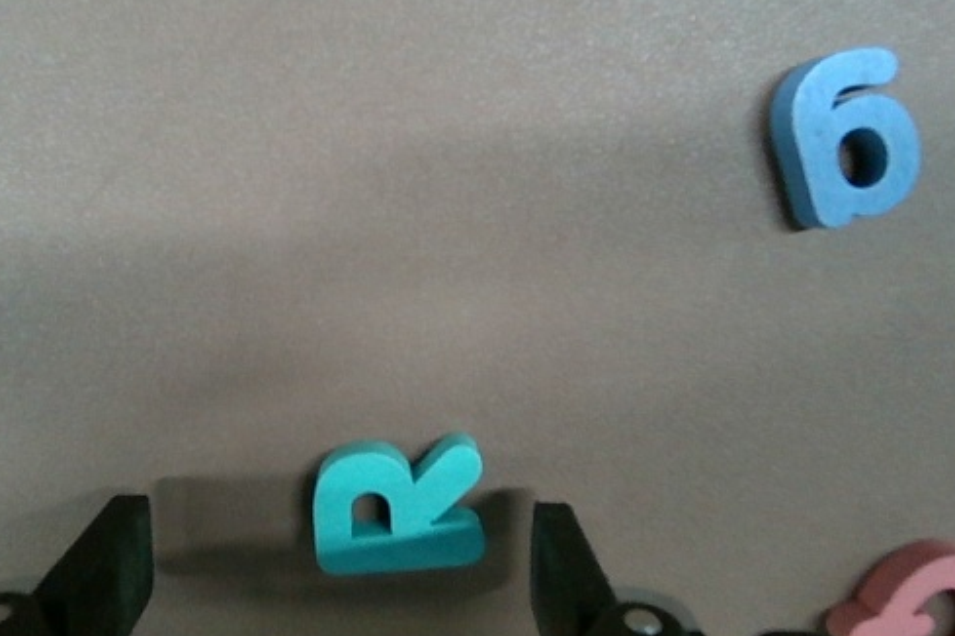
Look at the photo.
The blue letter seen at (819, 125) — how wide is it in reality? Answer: 2.5 centimetres
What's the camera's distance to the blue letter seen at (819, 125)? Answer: 14.4 centimetres
